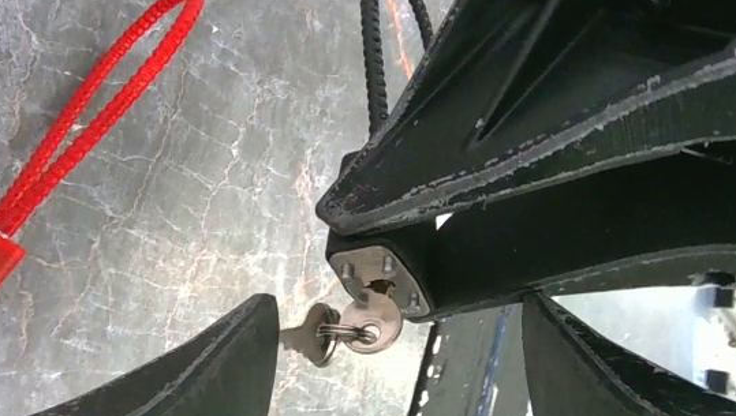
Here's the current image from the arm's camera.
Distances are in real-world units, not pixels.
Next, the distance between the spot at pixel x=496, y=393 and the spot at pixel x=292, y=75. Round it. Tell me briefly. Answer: Around 25 cm, point to point.
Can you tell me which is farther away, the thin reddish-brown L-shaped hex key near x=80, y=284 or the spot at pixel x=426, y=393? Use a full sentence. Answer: I can't see the thin reddish-brown L-shaped hex key here.
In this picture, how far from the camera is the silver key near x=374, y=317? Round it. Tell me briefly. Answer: That's 14 cm.
